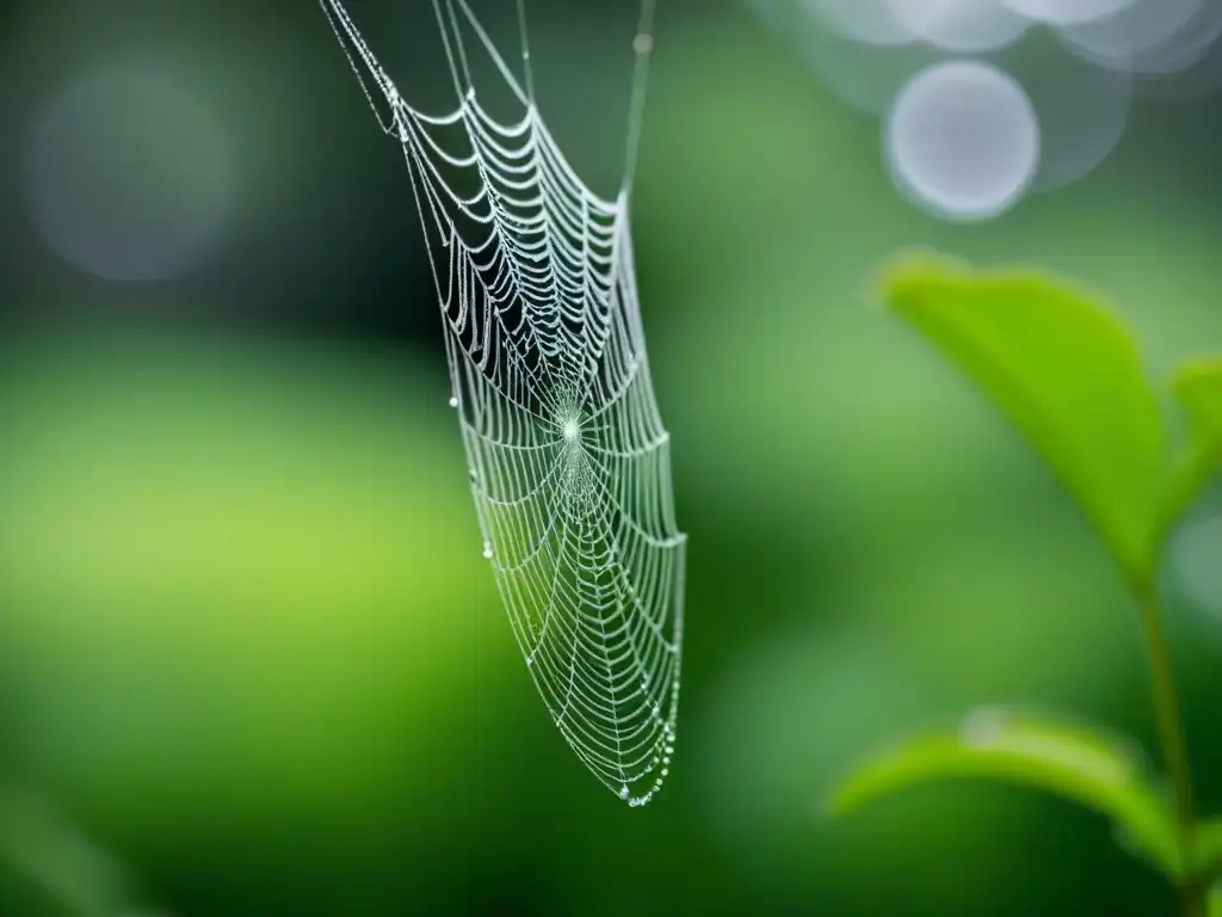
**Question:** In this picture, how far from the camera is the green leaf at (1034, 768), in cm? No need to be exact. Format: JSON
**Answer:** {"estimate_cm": 34}

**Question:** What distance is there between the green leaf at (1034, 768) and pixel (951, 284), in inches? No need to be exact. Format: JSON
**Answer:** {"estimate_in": 3}

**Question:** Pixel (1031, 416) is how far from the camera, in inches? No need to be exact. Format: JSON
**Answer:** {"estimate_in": 13}

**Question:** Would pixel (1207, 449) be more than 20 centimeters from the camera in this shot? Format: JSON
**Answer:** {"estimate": true}

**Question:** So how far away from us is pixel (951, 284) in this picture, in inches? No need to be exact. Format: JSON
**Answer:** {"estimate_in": 13}

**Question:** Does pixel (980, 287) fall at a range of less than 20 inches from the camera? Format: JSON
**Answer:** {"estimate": true}

